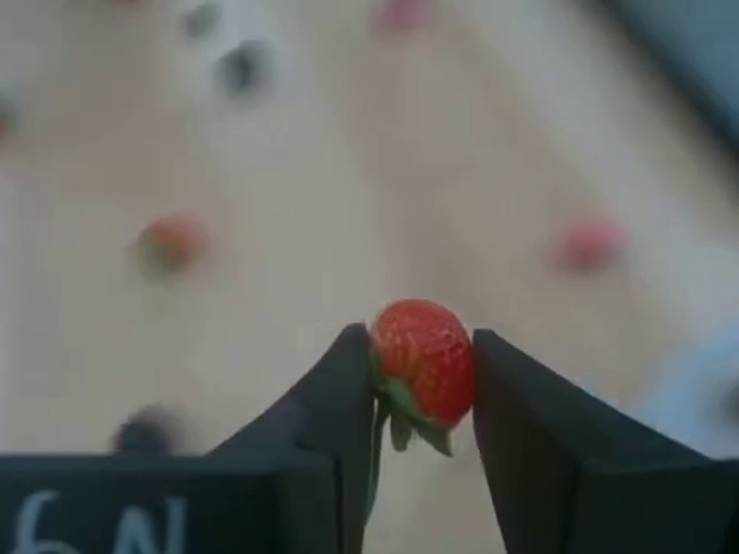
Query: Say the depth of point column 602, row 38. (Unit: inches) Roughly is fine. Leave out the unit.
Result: 16
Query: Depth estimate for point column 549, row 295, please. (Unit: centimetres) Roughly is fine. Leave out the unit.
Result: 28
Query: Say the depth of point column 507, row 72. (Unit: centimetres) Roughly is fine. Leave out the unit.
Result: 37
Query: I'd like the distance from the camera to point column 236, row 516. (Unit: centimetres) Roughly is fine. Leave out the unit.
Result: 4
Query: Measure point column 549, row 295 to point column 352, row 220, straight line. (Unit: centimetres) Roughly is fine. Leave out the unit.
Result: 12
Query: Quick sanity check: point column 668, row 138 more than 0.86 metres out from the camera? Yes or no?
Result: No
